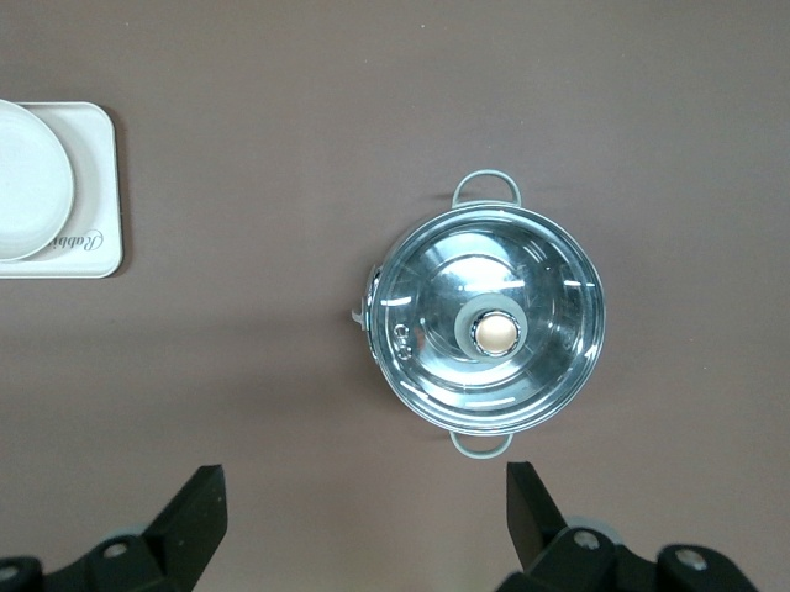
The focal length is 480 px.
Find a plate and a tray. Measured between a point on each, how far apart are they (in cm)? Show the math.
Plate: at (26, 180), depth ≈ 60.8 cm
Tray: at (93, 239), depth ≈ 61.4 cm
Offset across the image ≈ 11.2 cm
Depth offset = 61.4 - 60.8 = 0.6 cm
Total distance = sqrt(offset across the image^2 + depth offset^2) = sqrt(11.2^2 + 0.6^2) = 11.2 cm
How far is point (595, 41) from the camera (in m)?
0.577
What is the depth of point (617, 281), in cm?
61.2
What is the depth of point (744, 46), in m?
0.573
